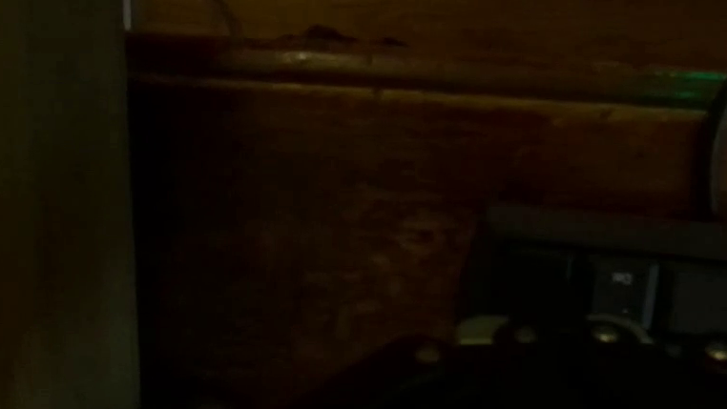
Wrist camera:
further back: the point at (690,1) or the point at (570,255) - the point at (690,1)
estimated 3D distance, the point at (690,1) to the narrower key near (618,296) - 975mm
the point at (570,255) ↔ the point at (21,357) distance - 117mm
closer one (the point at (35,164), the point at (178,290)) - the point at (35,164)
depth reading for the narrower key near (618,296) - 159mm
camera proximity the point at (21,357) vs the point at (495,80) - the point at (21,357)
